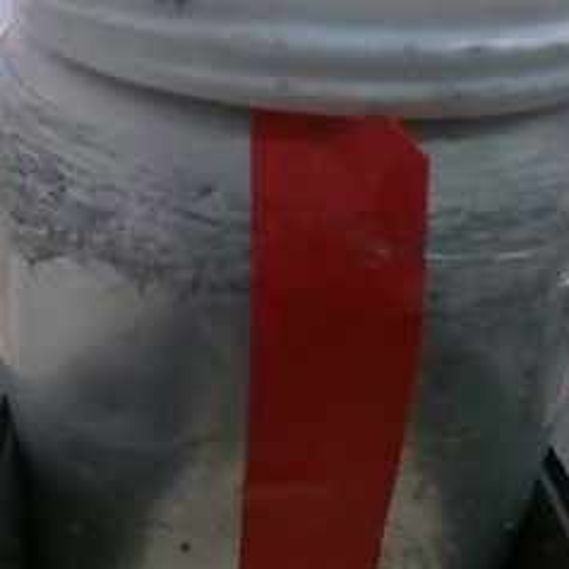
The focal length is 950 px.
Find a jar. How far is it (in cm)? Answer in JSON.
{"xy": [298, 126], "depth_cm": 5.3}
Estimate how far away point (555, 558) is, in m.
0.065
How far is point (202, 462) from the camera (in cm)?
6.0
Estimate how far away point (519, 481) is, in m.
0.065
